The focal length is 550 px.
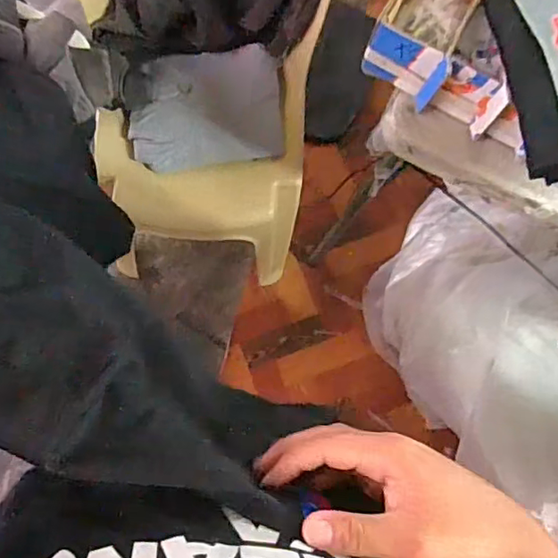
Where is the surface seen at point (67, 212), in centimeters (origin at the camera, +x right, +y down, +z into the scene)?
(-24.5, -7.8, 62.0)

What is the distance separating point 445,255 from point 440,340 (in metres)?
0.18

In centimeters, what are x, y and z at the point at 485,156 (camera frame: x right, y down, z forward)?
(24.8, -14.8, 72.2)

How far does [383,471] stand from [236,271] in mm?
1020

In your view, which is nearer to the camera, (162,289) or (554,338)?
(554,338)

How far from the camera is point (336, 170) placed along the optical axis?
1.40 metres

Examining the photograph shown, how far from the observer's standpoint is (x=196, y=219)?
0.99m

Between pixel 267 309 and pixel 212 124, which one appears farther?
pixel 267 309

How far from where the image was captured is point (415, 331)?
1194 mm

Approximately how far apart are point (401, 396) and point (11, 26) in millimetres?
1083

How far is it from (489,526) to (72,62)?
0.63m

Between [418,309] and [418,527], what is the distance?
3.029 feet

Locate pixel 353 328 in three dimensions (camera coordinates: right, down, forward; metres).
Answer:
(0.171, 0.117, 1.330)

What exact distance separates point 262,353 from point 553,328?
1.988 feet

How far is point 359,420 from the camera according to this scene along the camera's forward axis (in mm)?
1336

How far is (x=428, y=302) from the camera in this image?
116.9cm

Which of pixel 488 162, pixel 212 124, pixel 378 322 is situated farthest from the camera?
pixel 378 322

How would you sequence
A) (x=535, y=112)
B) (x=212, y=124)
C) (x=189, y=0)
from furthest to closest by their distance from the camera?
1. (x=212, y=124)
2. (x=189, y=0)
3. (x=535, y=112)

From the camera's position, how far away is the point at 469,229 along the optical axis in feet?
3.86

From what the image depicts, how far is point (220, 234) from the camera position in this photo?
3.304 ft

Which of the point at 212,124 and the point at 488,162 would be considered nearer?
the point at 488,162

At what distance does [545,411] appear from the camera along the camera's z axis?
1.07m

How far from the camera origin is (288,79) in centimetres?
100.3
